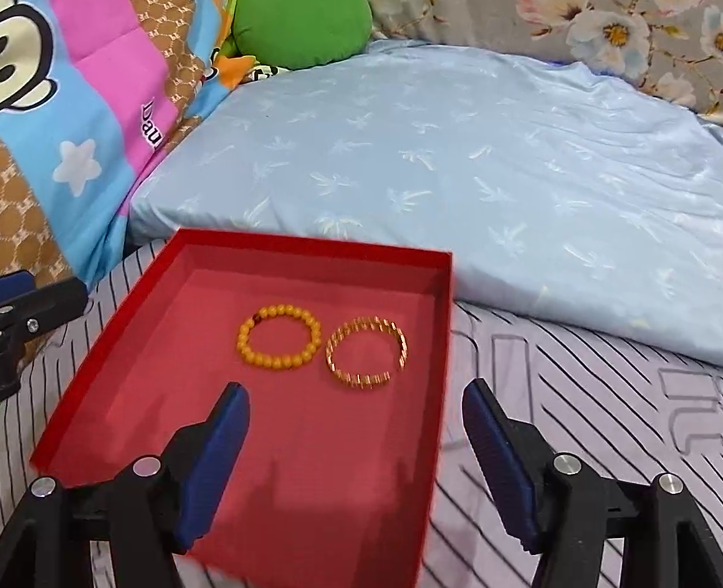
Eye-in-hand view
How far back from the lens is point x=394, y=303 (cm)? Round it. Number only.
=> 31
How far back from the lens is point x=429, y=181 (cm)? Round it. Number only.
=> 38
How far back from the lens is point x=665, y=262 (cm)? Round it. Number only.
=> 29
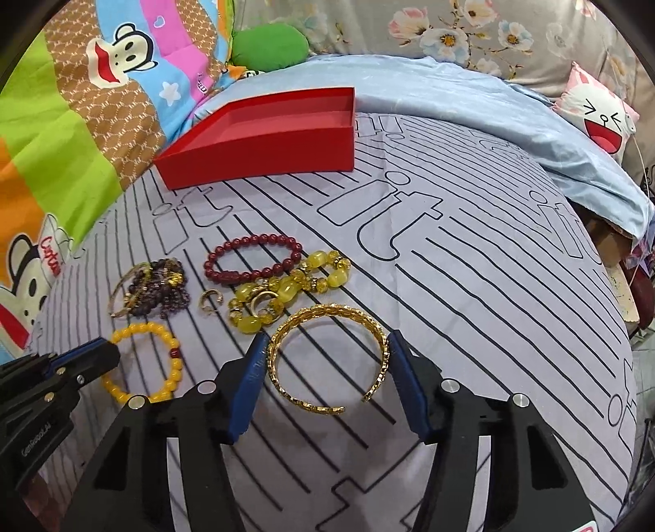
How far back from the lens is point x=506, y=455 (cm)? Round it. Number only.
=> 4
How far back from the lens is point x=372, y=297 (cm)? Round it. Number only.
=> 15
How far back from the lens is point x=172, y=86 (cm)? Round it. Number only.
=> 35
